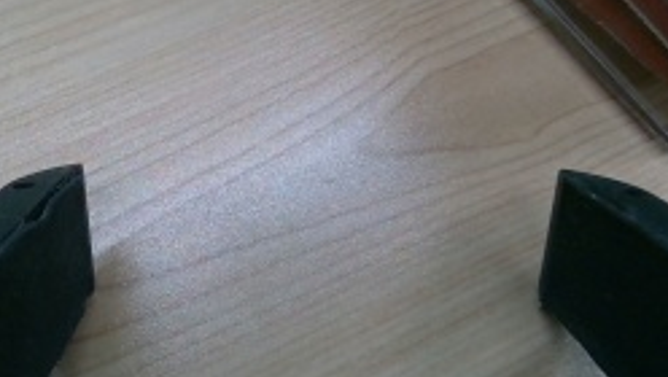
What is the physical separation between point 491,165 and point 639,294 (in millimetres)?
60

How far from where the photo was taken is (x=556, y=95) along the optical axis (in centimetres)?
15.2

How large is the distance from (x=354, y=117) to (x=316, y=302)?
0.149 feet

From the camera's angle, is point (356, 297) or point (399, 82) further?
point (399, 82)

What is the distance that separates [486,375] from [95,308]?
79 millimetres

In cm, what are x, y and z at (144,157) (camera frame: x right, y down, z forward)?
(-4.3, -0.7, 12.6)

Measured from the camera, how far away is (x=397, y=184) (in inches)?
5.32

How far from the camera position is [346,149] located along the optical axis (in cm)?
13.6

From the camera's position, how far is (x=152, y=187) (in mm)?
124

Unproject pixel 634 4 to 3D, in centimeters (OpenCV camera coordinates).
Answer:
(7.5, -4.7, 15.6)

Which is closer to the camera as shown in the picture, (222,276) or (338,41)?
(222,276)

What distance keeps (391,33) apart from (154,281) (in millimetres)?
85

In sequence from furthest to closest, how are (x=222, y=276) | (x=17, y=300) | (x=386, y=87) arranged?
(x=386, y=87), (x=222, y=276), (x=17, y=300)

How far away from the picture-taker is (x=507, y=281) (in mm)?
131

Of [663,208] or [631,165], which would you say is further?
[631,165]

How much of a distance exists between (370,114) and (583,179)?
0.184 ft

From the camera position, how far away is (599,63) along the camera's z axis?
15.6 cm

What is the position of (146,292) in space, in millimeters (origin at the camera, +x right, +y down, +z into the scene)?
(-38, 21, 116)

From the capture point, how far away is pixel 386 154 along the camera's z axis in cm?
13.8

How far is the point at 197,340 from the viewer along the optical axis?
11.4 centimetres

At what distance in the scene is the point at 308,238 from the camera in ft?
0.415

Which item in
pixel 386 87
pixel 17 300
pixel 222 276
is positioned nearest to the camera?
pixel 17 300

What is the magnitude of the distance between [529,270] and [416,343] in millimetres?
31
